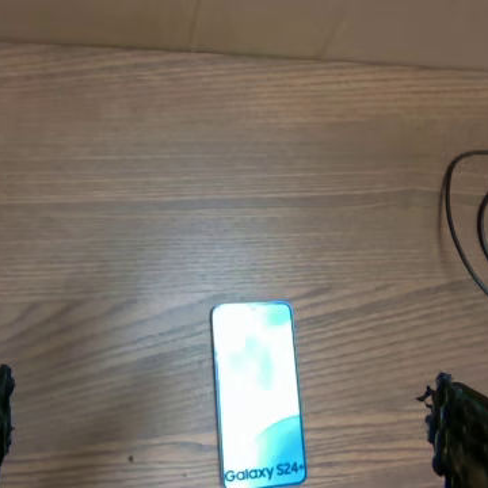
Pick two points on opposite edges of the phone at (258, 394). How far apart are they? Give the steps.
Physical size: about 7.3 cm
Opposite edges: (217, 397), (298, 392)
Apparent size = sqrt((298 - 217)^2 + (397 - 392)^2) = 81 px
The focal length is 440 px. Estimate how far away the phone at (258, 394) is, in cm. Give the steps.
Distance from the camera = focal length * physical size / apparent size = 440 * 7.3 / 81 = 39.7 cm
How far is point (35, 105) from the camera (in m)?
0.413
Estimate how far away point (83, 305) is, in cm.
38.2
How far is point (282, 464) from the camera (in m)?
0.378
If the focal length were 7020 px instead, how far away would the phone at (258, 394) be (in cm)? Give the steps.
Distance from the camera = focal length * physical size / apparent size = 7020 * 7.3 / 81 = 632.7 cm
